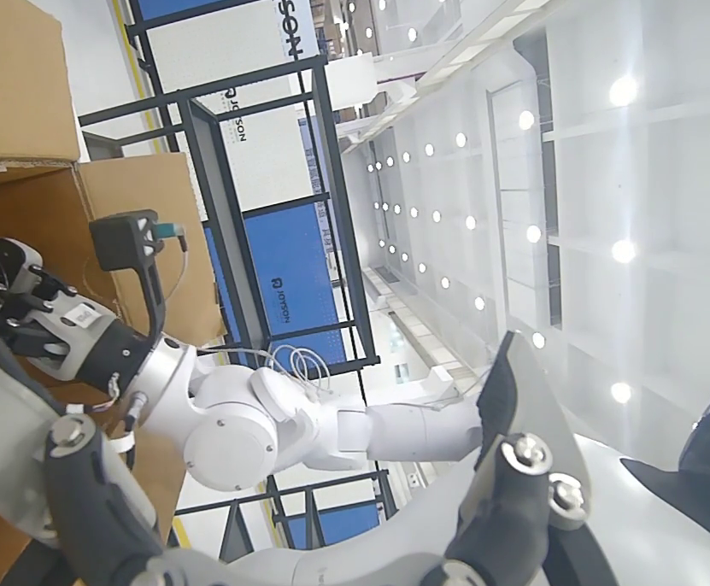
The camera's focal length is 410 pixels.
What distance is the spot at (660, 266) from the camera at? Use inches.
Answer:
188.3 inches
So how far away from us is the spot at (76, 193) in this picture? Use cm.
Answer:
36.2 centimeters
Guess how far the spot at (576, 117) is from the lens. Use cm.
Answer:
536.6 centimeters
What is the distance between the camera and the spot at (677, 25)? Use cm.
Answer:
424.6 centimeters
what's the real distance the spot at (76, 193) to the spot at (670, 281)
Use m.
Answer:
5.727 meters
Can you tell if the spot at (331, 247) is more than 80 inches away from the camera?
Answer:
Yes
